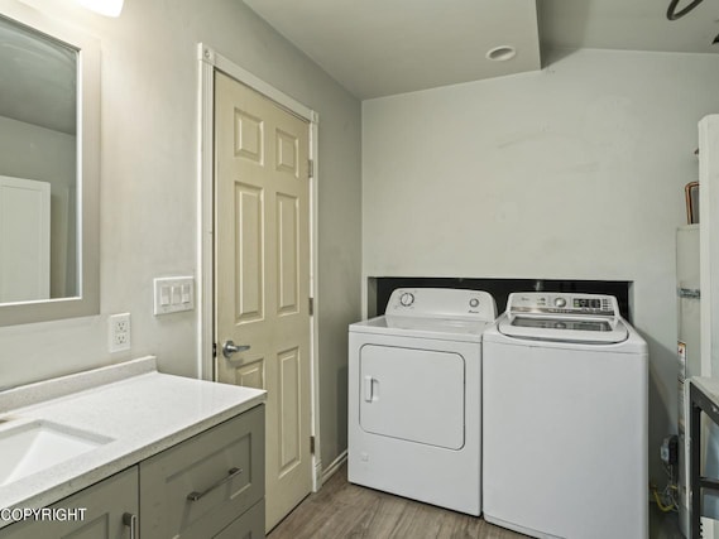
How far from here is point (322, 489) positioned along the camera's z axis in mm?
2412

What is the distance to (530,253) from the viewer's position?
2571 mm

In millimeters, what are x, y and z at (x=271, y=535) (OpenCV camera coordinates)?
(-411, 1236, 1986)

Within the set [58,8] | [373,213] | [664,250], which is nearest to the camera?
[58,8]

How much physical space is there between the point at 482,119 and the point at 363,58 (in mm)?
837

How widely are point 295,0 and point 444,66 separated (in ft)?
3.30

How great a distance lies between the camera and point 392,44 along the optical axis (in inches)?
87.1

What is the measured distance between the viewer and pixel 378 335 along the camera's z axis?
234 centimetres

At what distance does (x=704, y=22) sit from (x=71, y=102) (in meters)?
2.59

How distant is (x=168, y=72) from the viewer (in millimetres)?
1509

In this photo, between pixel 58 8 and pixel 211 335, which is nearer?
pixel 58 8

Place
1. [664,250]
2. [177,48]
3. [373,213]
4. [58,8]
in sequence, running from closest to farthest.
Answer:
1. [58,8]
2. [177,48]
3. [664,250]
4. [373,213]

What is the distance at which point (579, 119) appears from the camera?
2.46 metres

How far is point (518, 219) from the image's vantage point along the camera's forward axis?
2.60m

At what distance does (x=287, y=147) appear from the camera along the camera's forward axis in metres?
2.18

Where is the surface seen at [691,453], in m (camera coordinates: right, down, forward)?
(1.06, 0.59, 1.38)

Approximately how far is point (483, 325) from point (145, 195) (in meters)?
1.89

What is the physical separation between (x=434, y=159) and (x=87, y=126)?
2.05 metres

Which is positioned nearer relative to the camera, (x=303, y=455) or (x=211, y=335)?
(x=211, y=335)

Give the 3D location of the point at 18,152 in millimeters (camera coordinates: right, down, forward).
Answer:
(-892, -307, 1111)

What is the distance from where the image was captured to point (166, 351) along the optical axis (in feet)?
4.94

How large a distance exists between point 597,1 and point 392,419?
2239 millimetres

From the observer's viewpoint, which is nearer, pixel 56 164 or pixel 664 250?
pixel 56 164
